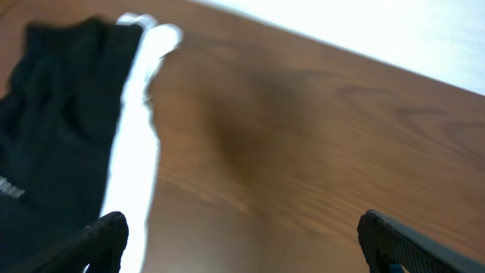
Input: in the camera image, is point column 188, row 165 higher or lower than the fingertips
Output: Higher.
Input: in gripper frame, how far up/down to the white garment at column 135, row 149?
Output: 10 cm down.
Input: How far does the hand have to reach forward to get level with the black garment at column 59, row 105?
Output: Roughly 27 cm.
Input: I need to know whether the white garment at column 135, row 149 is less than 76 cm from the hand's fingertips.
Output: Yes.
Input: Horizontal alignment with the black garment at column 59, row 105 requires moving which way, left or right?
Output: Left.
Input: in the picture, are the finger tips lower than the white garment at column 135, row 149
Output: Yes.
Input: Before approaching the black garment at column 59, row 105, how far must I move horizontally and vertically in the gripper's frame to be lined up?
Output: 27 cm left and 4 cm down.
